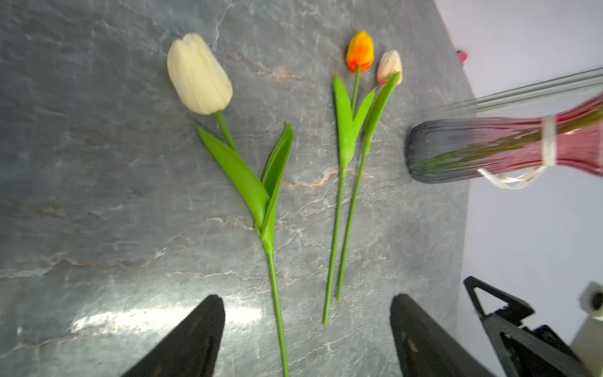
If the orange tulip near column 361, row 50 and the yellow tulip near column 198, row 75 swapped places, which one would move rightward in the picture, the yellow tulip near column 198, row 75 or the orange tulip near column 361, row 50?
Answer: The yellow tulip
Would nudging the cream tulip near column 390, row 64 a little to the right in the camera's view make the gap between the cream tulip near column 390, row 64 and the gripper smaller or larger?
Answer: Larger
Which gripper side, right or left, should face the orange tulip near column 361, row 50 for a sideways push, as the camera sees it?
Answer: Right
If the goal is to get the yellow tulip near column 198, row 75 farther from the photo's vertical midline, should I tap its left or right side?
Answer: Right
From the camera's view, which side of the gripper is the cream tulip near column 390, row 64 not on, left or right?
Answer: Left
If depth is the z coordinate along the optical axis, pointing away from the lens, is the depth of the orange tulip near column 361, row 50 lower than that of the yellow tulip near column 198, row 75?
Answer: No
